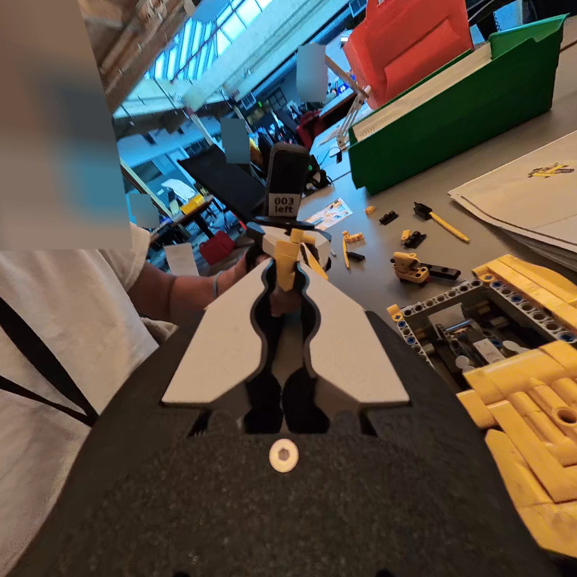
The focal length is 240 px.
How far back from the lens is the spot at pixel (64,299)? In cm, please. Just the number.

27.2

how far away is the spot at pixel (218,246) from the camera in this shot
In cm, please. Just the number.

333.8

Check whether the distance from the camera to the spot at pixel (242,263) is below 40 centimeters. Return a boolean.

True

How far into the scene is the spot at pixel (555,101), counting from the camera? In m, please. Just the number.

0.360

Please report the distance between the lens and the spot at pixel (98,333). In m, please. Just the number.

0.282

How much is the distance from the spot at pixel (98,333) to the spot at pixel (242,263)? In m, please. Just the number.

0.187

